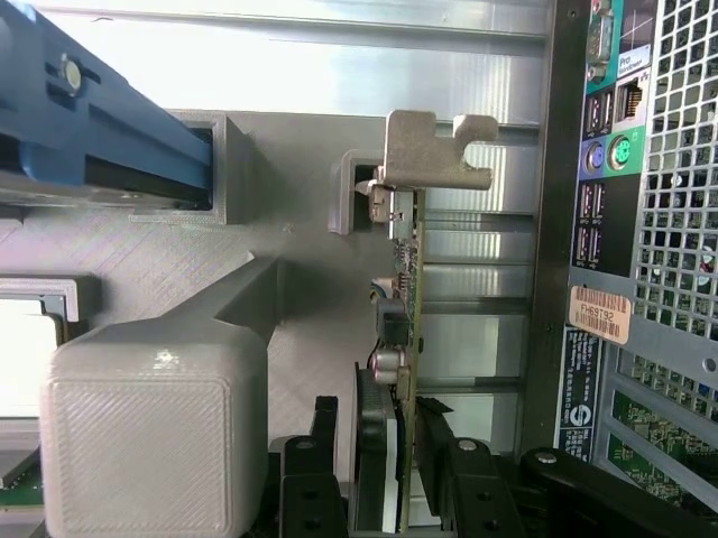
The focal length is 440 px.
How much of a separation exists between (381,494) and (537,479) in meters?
0.053

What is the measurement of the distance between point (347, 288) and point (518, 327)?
0.281 feet

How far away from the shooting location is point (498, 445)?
0.724ft

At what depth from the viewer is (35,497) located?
0.576 feet

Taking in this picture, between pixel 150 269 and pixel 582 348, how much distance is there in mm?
196

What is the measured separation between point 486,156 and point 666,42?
76 millimetres

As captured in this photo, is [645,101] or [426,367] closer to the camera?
[645,101]

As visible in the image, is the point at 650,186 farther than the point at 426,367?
No

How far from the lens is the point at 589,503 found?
3.41 inches

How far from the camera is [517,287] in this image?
0.690ft

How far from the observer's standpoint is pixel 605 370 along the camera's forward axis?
200mm

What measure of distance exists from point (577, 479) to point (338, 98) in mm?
166

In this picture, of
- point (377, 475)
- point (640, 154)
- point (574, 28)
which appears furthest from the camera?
point (574, 28)

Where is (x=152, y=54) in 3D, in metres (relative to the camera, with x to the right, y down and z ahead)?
(-0.087, -0.093, 0.185)

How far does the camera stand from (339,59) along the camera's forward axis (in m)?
0.190

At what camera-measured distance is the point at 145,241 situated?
0.623 ft

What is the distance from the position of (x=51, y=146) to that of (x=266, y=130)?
0.131 metres

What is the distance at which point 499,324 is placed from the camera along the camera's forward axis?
8.36 inches

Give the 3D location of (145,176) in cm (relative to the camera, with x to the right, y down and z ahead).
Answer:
(-5.0, -2.3, 10.4)

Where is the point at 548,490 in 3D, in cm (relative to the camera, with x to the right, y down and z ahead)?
(4.1, 4.6, 9.4)

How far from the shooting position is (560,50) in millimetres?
182

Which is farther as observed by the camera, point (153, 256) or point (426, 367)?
point (426, 367)

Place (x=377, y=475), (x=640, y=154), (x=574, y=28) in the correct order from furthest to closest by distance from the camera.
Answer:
1. (x=574, y=28)
2. (x=640, y=154)
3. (x=377, y=475)
